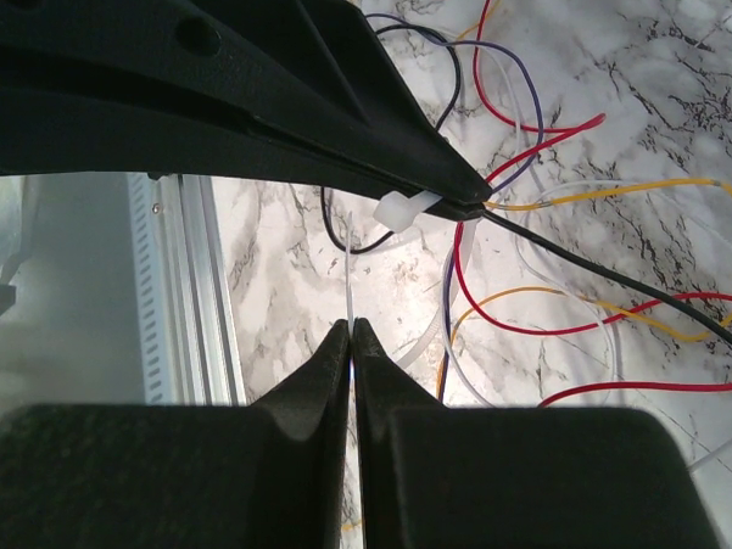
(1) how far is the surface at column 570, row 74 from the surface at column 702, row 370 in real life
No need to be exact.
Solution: 6 inches
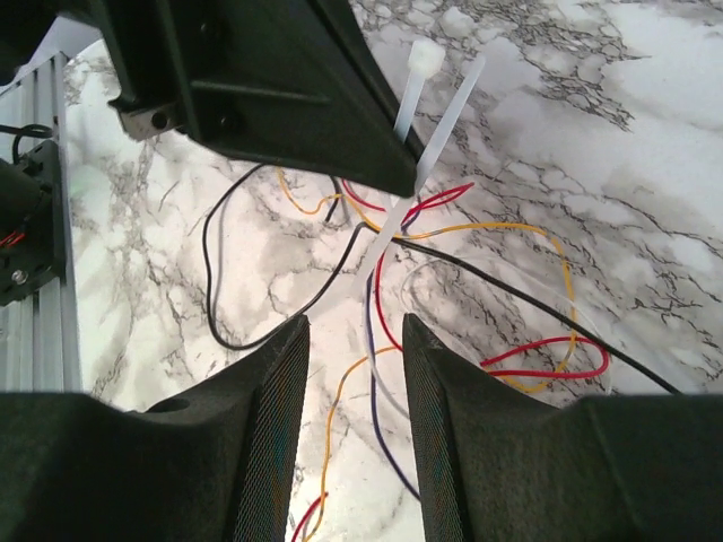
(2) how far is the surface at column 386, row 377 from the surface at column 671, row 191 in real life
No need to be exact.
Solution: 7 inches
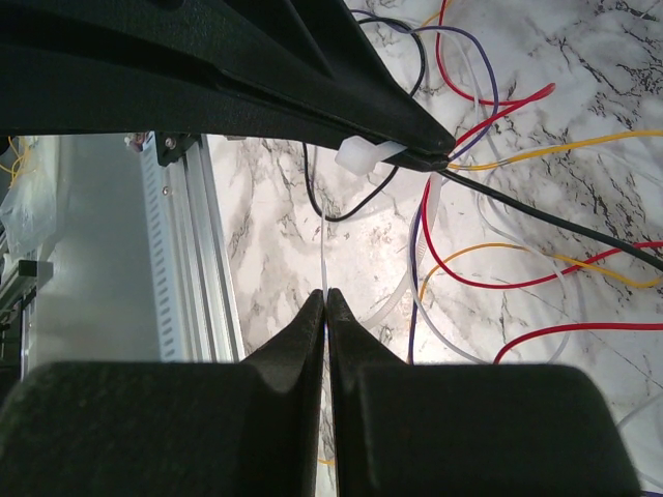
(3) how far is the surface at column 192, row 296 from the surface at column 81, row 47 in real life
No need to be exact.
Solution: 12 inches
